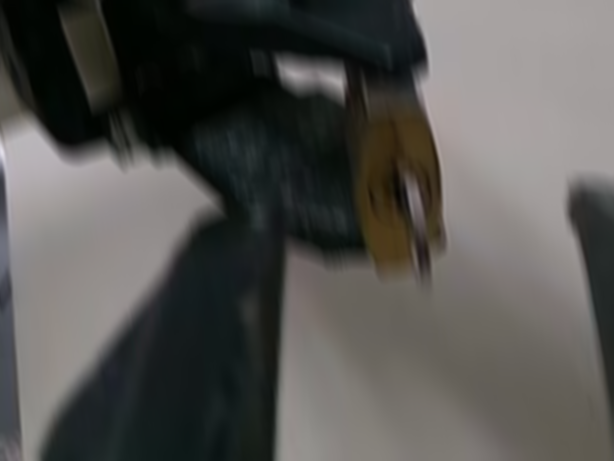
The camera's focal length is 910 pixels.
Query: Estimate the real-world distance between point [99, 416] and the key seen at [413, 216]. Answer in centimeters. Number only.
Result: 6.5
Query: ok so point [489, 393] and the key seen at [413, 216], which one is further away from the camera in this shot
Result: point [489, 393]
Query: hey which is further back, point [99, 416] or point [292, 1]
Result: point [292, 1]
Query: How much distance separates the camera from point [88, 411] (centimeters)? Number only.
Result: 6.7
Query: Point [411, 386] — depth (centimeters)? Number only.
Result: 24.1
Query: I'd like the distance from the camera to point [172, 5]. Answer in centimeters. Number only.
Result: 12.8
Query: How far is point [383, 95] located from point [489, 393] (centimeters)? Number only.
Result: 13.4
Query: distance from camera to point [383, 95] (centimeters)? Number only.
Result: 11.5
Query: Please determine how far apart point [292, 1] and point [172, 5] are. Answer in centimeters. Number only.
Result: 2.0
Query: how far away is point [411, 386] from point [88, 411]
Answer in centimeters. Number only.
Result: 18.1
